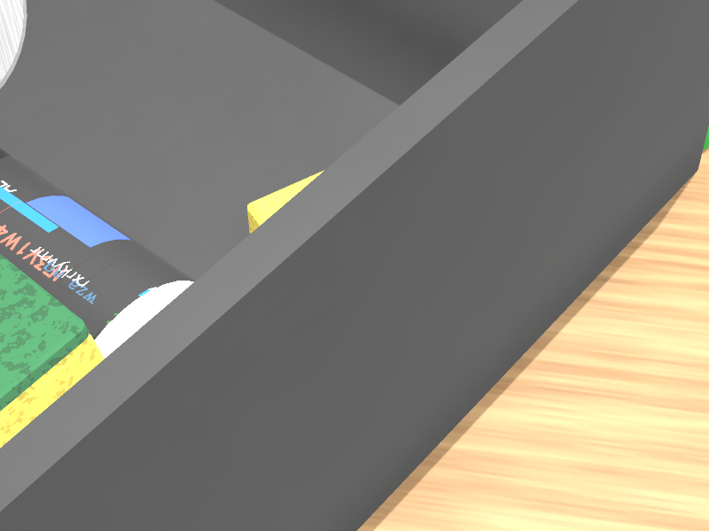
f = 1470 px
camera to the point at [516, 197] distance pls Roughly 473 millimeters.
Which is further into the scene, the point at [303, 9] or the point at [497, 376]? The point at [303, 9], it's more distant.
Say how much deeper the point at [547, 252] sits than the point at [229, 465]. Close to 119 millimeters.
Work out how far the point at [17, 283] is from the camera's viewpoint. Estimated at 443 millimeters.
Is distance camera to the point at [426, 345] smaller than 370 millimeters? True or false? False.
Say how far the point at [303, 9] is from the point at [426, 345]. About 261 millimeters, straight-line.
